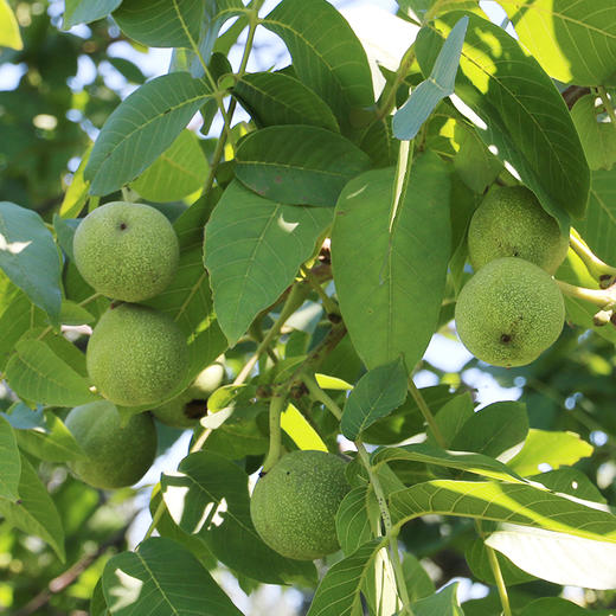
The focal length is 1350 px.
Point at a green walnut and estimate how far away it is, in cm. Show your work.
Pixel: (300, 504)
Endpoints: (286, 556), (316, 451)
Size in pixels = √((316 − 286)² + (556 − 451)²) = 109 px
True size ≈ 4.8 cm
Depth = focal length × true size / size in pixels = 1350 × 4.8 / 109 = 59.4 cm
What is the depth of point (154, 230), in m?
0.64
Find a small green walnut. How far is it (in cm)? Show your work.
Pixel: (509, 312)
Endpoints: (468, 348), (550, 276)
Size in pixels = √((550 − 468)² + (348 − 276)²) = 109 px
True size ≈ 4.5 cm
Depth = focal length × true size / size in pixels = 1350 × 4.5 / 109 = 55.7 cm
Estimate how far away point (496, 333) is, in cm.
55.7
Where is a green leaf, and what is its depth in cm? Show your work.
Pixel: (391, 261)
Endpoints: (382, 363), (417, 159)
Size in pixels = √((417 − 382)² + (363 − 159)²) = 207 px
True size ≈ 9.1 cm
Depth = focal length × true size / size in pixels = 1350 × 9.1 / 207 = 59.3 cm
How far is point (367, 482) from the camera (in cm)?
57.7
